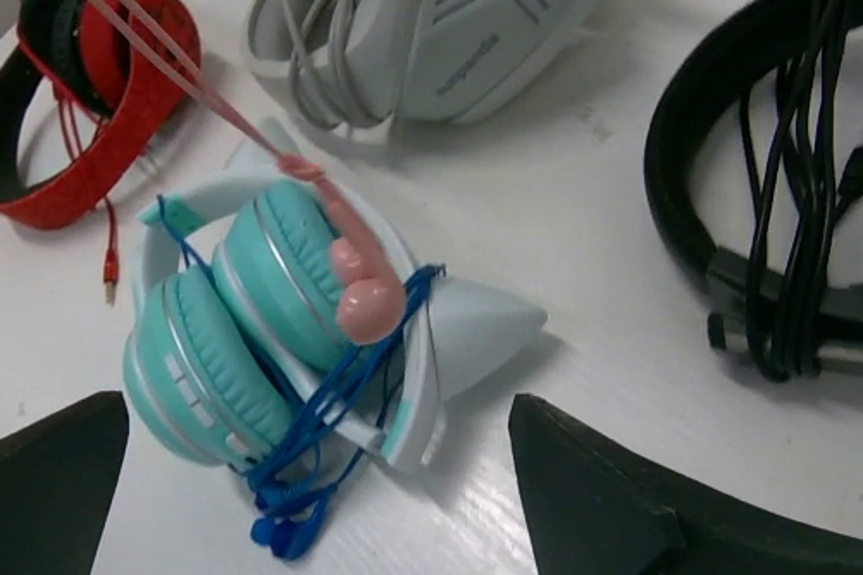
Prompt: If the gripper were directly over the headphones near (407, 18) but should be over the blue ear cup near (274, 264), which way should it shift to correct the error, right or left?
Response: left

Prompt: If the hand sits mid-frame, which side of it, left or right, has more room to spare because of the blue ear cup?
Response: right

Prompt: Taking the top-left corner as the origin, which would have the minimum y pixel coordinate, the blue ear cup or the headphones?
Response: the headphones

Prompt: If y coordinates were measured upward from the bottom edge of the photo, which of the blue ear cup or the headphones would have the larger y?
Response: the headphones

